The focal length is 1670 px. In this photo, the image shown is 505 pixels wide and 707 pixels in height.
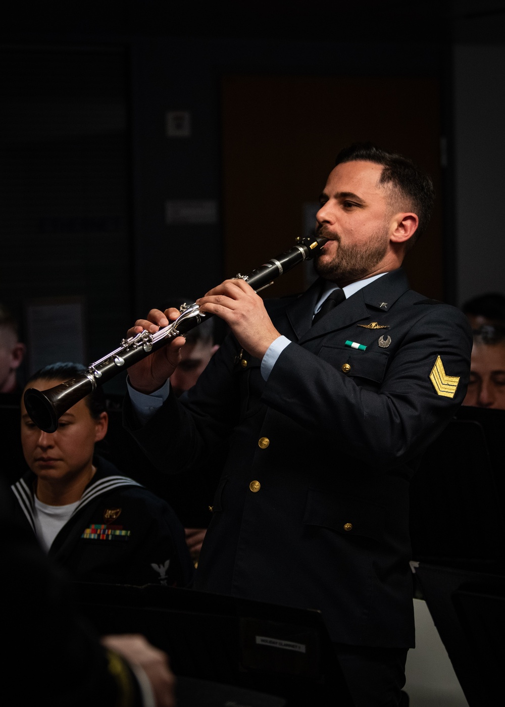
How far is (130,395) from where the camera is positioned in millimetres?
3748

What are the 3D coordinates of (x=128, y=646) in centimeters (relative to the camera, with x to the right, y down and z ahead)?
(-15, 36, 206)

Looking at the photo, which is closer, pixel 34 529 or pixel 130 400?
pixel 130 400

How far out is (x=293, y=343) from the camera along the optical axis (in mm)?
3305

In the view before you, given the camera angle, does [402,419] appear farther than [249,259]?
No

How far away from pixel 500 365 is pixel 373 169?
7.71ft

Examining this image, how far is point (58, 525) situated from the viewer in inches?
189

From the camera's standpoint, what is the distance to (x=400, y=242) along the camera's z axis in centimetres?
385

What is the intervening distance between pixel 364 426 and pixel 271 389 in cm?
23

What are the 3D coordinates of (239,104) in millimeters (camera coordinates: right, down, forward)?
(-74, -1425, 9562)

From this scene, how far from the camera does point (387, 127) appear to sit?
987 centimetres

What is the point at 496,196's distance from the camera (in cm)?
1005

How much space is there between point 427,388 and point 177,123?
6.38 m

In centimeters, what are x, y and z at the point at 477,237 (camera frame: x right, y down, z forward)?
(135, -70, 1005)

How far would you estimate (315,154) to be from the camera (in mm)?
9734

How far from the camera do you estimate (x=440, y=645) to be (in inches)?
170

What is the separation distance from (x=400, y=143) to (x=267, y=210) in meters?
0.91

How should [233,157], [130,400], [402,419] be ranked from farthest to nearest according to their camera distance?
[233,157] > [130,400] > [402,419]

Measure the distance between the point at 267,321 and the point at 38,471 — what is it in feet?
5.22

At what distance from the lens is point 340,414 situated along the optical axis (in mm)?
3127

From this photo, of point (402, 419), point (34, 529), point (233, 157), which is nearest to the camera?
point (402, 419)

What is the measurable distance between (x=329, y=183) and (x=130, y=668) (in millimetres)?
2222

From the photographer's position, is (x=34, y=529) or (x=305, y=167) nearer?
(x=34, y=529)
